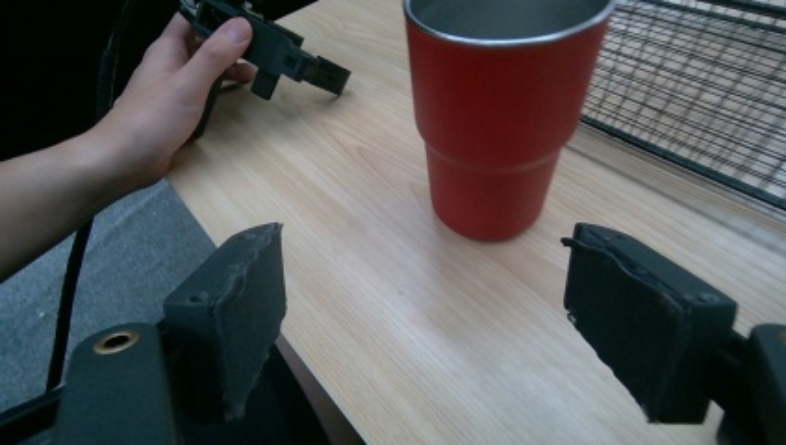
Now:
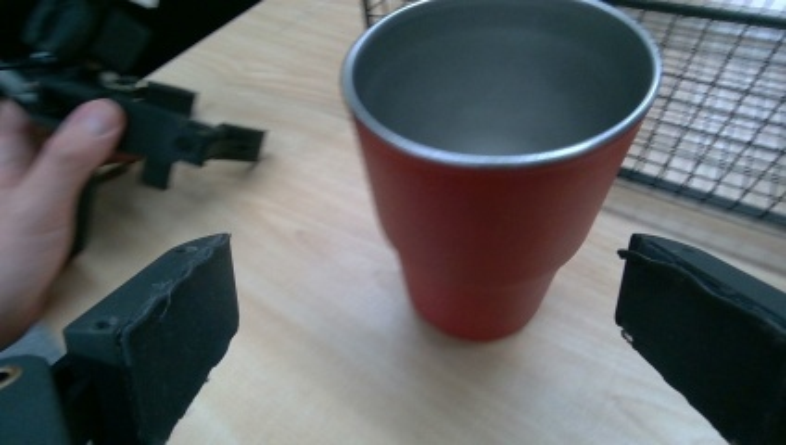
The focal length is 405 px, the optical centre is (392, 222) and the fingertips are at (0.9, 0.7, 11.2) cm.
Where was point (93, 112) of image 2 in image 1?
[235, 25]
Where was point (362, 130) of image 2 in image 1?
[410, 25]
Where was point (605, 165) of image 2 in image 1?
[583, 55]
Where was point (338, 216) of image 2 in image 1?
[392, 141]
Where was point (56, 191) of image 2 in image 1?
[202, 78]
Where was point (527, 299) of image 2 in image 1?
[531, 192]
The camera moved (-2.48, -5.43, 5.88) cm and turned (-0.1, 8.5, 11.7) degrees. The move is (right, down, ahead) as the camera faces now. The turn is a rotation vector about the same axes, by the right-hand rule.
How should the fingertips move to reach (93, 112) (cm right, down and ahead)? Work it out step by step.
Same point in image 1: (235, 25)
Lens distortion: small
Without the rotation = (235, 25) rotated by (0.1, -8.5, -11.7) degrees = (120, 53)
Parallax in y = 53 - 112 = -59 px
Pixels from centre = 53 - 222 = -169 px
Depth = (focal length · move down - pixels from centre · move ahead) / parallax = (405 · (-5.43) - (-169) · 5.88) / (-59) = (-2199.15 - (-993.72)) / (-59) = -1205.43 / (-59) = 20.4 cm
Right of the camera ≈ -15.2 cm
Down from the camera ≈ -5.6 cm
Offset = (right, down, depth) - fingertips = (-15.2, -5.6, 20.4) - (0.9, 0.7, 11.2) = (-16.1, -6.3, 9.2) cm
Between the fingers? no
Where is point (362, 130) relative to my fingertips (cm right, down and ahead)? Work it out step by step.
Same point in image 1: (410, 25)
Lens distortion: small
Without the rotation = (410, 25) rotated by (0.1, -8.5, -11.7) degrees = (309, 28)
Parallax in y = 28 - 130 = -102 px
Pixels from centre = 28 - 222 = -194 px
Depth = (focal length · move down - pixels from centre · move ahead) / parallax = (405 · (-5.43) - (-194) · 5.88) / (-102) = (-2199.15 - (-1140.72)) / (-102) = -1058.43 / (-102) = 10.4 cm
Right of the camera = (x - centre x) · depth / focal length = (362 - 392) · 10.4 / 405 = -0.8 cm
Down from the camera = (y - centre y) · depth / focal length = (130 - 222) · 10.4 / 405 = -2.4 cm
Offset = (right, down, depth) - fingertips = (-0.8, -2.4, 10.4) - (0.9, 0.7, 11.2) = (-1.7, -3.1, -0.8) cm
Between the fingers? no
